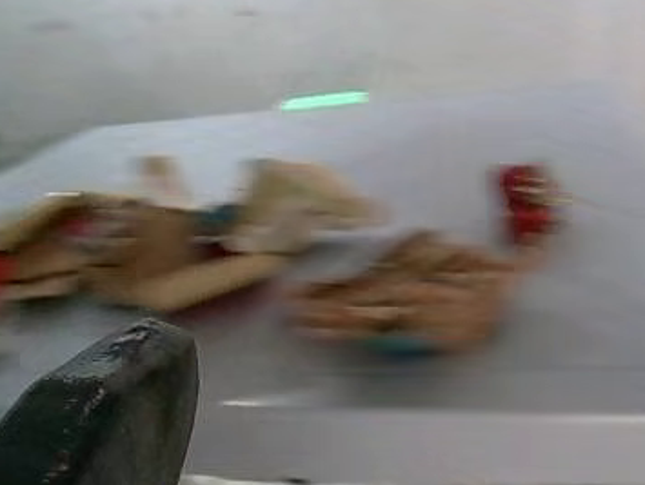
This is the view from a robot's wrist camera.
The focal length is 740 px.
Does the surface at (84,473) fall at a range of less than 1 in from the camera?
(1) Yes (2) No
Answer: (2)
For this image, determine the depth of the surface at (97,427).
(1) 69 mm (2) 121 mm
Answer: (1)
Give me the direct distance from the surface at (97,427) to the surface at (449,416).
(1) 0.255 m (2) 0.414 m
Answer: (1)
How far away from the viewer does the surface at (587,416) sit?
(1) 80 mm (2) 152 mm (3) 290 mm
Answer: (3)
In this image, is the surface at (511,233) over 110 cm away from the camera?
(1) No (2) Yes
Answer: (1)
